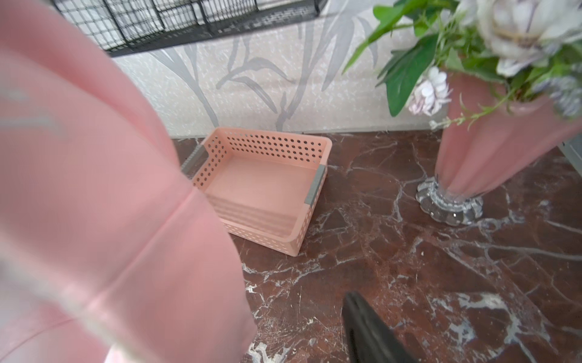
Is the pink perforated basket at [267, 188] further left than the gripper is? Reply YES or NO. YES
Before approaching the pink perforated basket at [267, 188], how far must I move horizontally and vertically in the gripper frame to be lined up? left by 4.0 cm / down by 12.6 cm
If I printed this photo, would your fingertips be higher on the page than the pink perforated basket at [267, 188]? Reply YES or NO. NO
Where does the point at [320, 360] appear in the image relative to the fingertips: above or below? below
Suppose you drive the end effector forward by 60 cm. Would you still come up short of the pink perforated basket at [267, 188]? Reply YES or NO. NO
